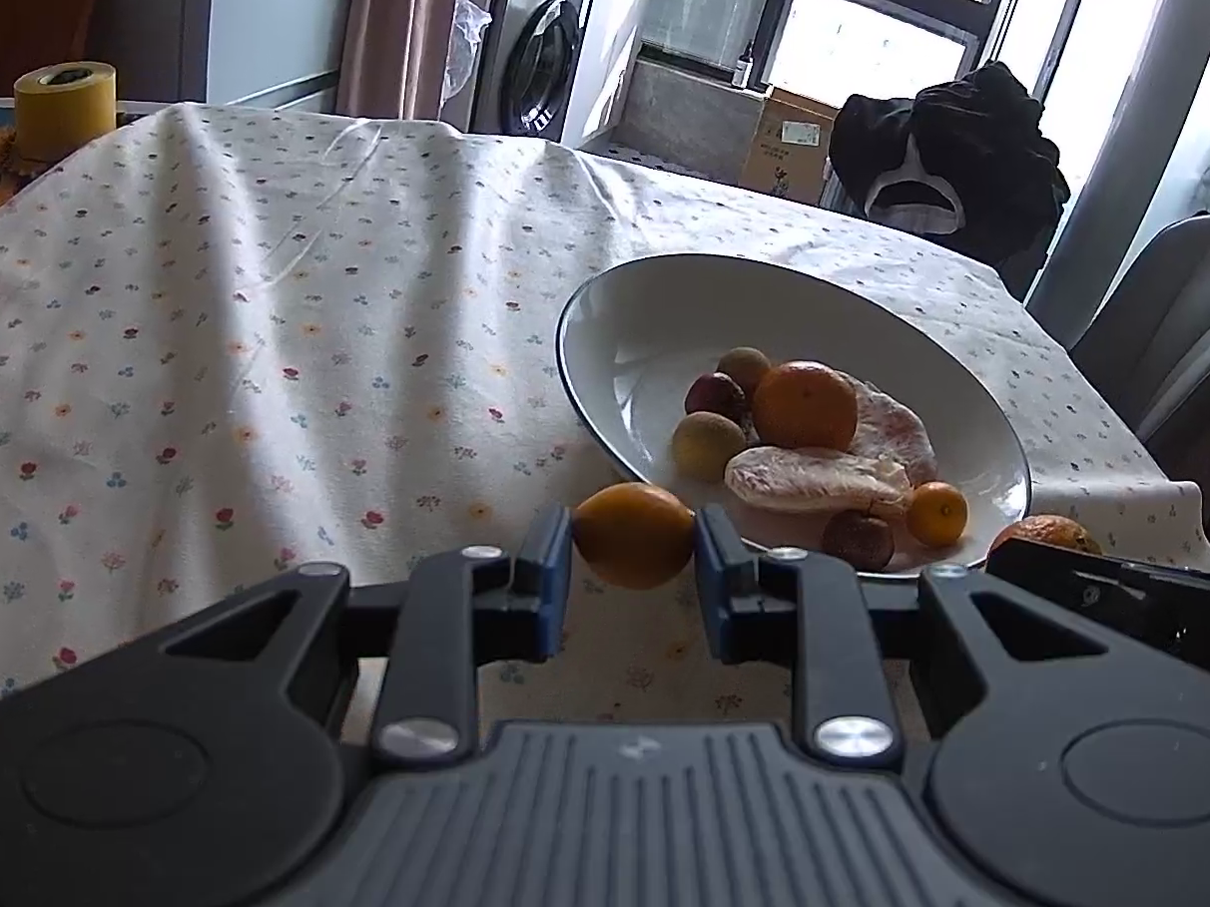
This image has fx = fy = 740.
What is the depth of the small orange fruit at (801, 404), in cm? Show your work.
Actual size ~ 4.2 cm
Edges: (753, 403), (856, 407)
Apparent size = sqrt((856 - 753)**2 + (407 - 403)**2) = 103 px
Depth = focal length * actual size / apparent size = 740 * 4.2 / 103 = 30.2 cm
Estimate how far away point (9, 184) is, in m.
0.340
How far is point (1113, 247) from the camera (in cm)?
117.1
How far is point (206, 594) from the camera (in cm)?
18.1
